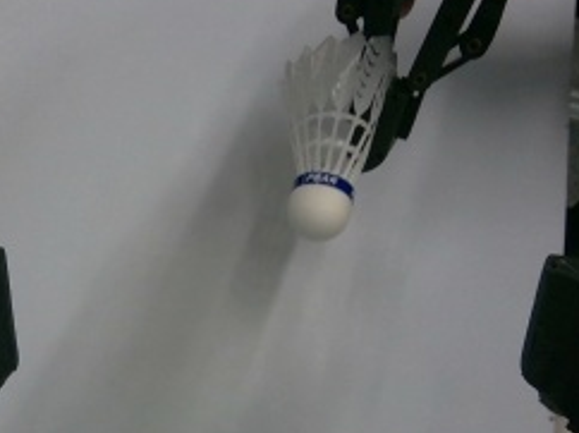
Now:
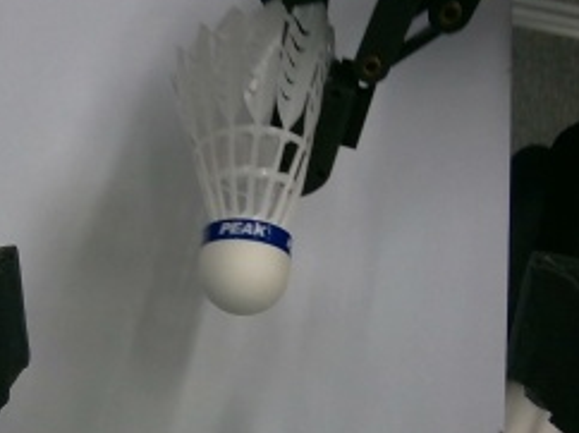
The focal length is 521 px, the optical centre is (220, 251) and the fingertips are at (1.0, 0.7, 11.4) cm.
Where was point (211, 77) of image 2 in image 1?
[309, 81]
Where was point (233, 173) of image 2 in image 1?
[318, 143]
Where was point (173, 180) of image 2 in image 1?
[266, 173]
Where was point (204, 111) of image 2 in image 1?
[302, 104]
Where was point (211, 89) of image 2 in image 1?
[309, 89]
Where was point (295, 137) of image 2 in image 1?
[363, 123]
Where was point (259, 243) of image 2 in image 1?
[332, 188]
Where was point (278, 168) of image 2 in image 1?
[350, 142]
